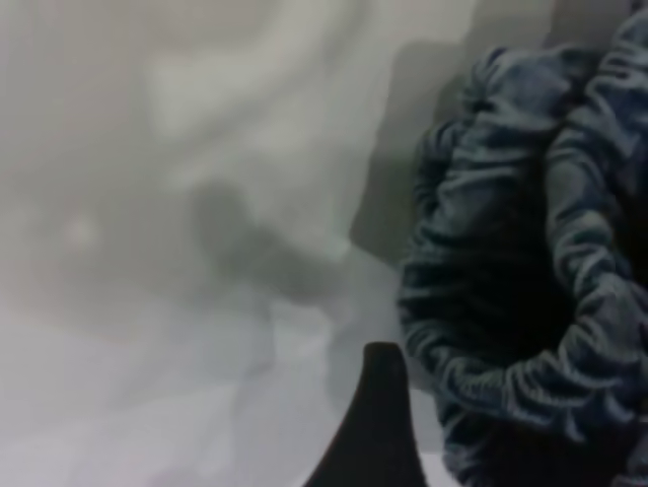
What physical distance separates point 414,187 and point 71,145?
2.97 inches

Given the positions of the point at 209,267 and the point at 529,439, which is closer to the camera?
the point at 529,439

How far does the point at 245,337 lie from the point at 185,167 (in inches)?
1.58

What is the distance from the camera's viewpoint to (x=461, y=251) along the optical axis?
0.410ft

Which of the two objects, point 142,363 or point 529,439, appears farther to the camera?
point 142,363

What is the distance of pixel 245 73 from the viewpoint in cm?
12.6

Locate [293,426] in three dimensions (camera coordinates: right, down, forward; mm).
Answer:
(-7, 44, 148)

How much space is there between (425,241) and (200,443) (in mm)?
67

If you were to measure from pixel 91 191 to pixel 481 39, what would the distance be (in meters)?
0.09

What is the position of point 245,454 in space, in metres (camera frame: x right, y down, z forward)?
(-0.018, 0.049, 0.144)

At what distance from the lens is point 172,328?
130mm

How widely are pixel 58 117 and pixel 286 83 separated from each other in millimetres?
45

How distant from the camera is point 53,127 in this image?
111 mm

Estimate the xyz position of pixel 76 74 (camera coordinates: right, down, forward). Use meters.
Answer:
(-0.044, -0.030, 0.111)

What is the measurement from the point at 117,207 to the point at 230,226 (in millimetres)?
23

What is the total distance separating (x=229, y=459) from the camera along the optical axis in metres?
0.14

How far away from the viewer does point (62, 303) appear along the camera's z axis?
0.12m

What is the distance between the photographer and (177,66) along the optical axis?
0.392ft

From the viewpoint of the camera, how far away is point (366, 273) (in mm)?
150

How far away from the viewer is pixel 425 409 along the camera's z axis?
0.547 feet

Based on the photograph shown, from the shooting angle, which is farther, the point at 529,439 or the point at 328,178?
the point at 328,178
